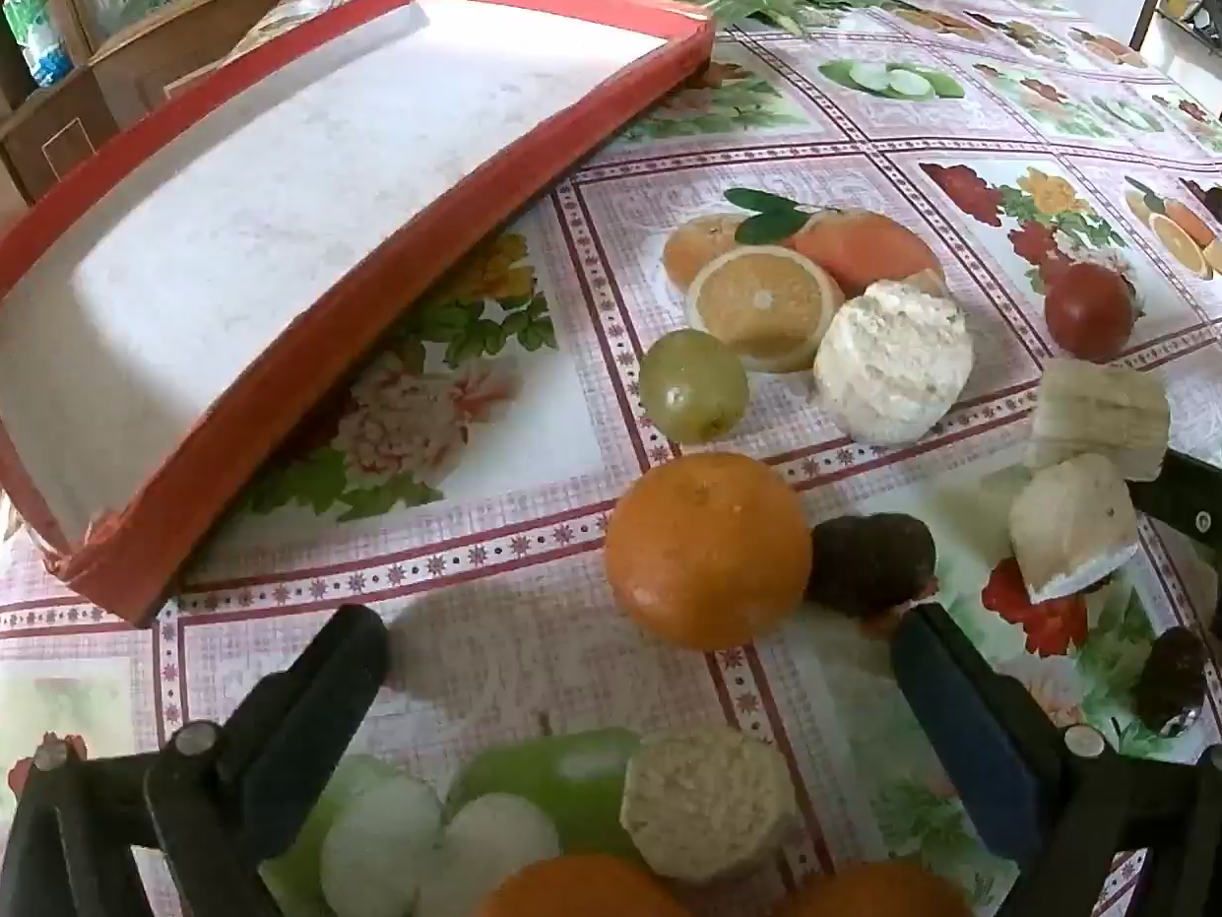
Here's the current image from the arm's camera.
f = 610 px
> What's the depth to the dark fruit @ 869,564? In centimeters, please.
The dark fruit @ 869,564 sits about 10.3 centimeters away.
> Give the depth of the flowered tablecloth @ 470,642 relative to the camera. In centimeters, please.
Looks like 10.9 centimeters.
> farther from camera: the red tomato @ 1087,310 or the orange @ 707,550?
It's the red tomato.
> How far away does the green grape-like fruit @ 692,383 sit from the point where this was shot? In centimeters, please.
12.2 centimeters.
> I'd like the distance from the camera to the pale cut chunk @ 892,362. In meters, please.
That's 0.115 meters.
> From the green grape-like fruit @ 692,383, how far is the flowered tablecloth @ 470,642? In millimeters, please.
roughly 68 millimeters
